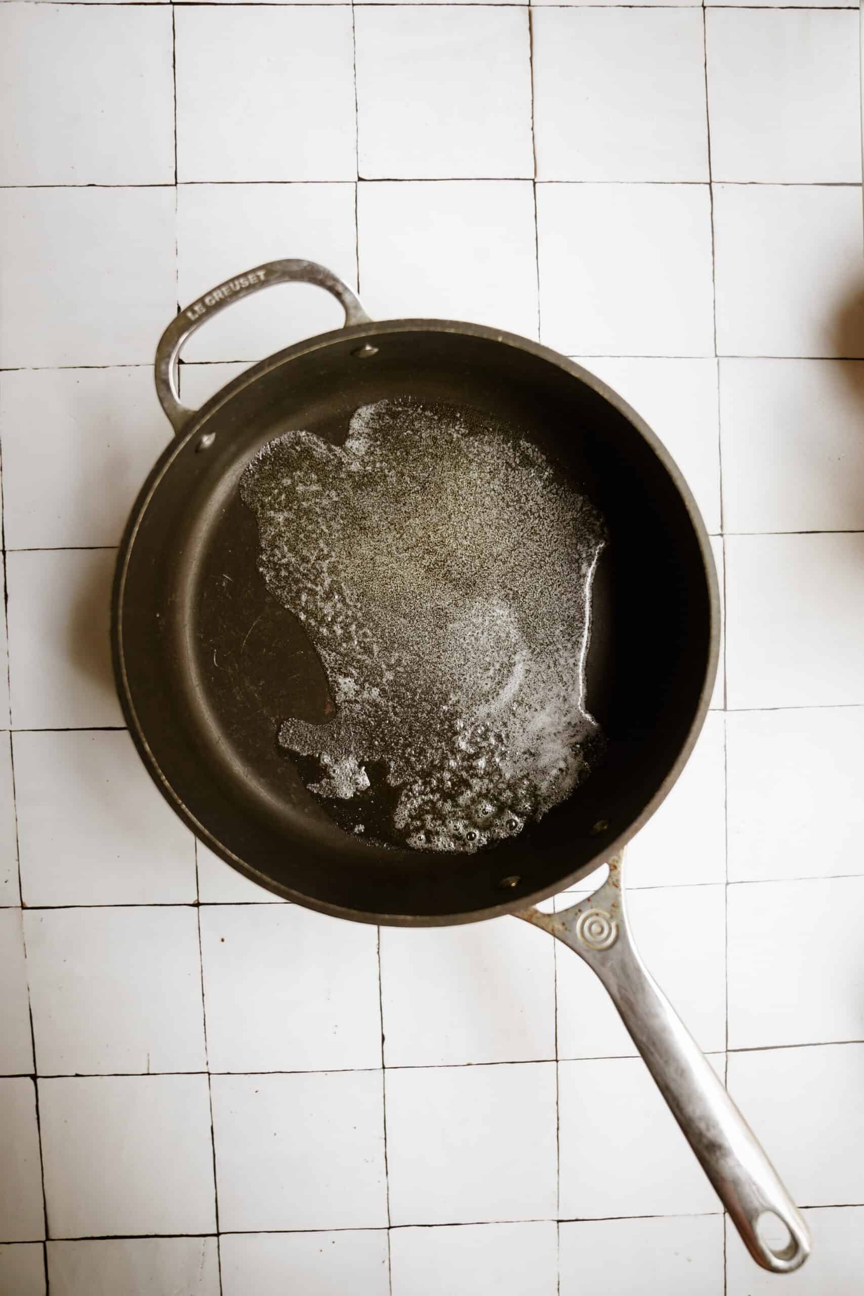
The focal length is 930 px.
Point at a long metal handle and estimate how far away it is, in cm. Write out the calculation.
Position in the image: (680, 1075)
Edges: (579, 903), (797, 1265)
Apparent size = sqrt((797 - 579)**2 + (1265 - 903)**2) = 423 px
True size ~ 18.4 cm
Distance from the camera = focal length * true size / apparent size = 930 * 18.4 / 423 = 40.5 cm
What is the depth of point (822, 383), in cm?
51.7
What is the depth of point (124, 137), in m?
0.50
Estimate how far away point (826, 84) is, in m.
0.51
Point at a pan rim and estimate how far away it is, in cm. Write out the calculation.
Position in the image: (193, 433)
Edges: (369, 324), (447, 926)
Apparent size = sqrt((447 - 369)**2 + (926 - 324)**2) = 607 px
True size ~ 26.7 cm
Distance from the camera = focal length * true size / apparent size = 930 * 26.7 / 607 = 40.9 cm
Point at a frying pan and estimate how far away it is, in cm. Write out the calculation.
Position in the image: (275, 673)
Edges: (189, 308), (803, 1256)
Apparent size = sqrt((803 - 189)**2 + (1256 - 308)**2) = 1129 px
True size ~ 57.9 cm
Distance from the camera = focal length * true size / apparent size = 930 * 57.9 / 1129 = 47.7 cm
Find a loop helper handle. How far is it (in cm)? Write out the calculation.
Position in the image: (225, 299)
Edges: (156, 369), (324, 269)
Apparent size = sqrt((324 - 156)**2 + (369 - 269)**2) = 196 px
True size ~ 8.5 cm
Distance from the camera = focal length * true size / apparent size = 930 * 8.5 / 196 = 40.3 cm
